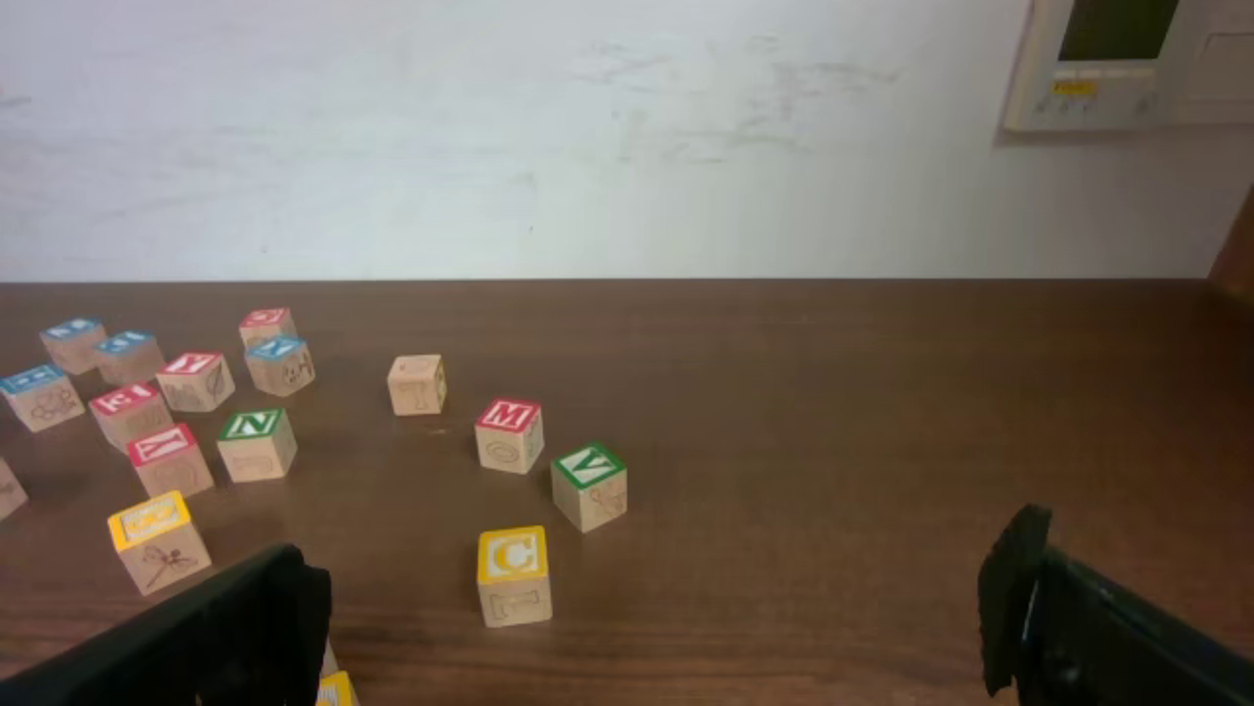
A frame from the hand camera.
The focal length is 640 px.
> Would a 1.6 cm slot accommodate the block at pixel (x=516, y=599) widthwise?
No.
